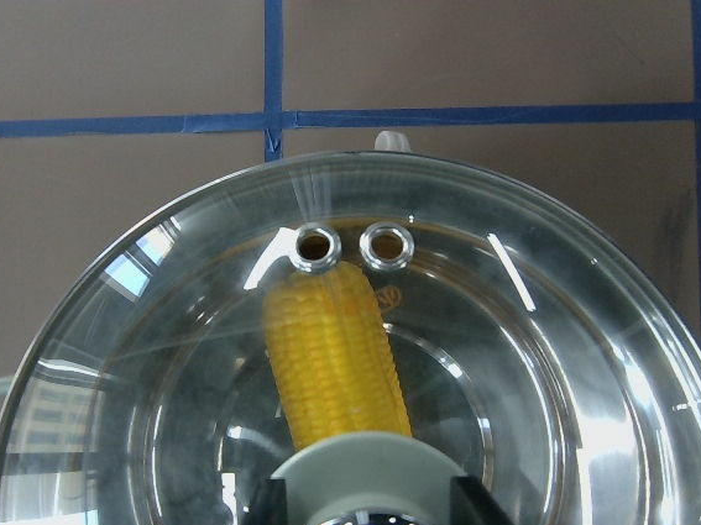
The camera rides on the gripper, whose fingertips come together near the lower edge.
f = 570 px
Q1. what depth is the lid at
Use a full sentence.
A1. The depth of the lid is 23.2 cm.

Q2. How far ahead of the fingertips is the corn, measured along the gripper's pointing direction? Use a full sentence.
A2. To be level with the corn, the gripper must still advance 6.3 cm.

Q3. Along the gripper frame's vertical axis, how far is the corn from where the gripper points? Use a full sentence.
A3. The vertical component of the corn's offset from the gripper axis, in the wrist image, is 3.0 cm up.

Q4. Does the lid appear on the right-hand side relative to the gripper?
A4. yes

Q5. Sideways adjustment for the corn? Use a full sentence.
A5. Lining my fingers up with the corn takes a sideways move of 1.0 cm to the left.

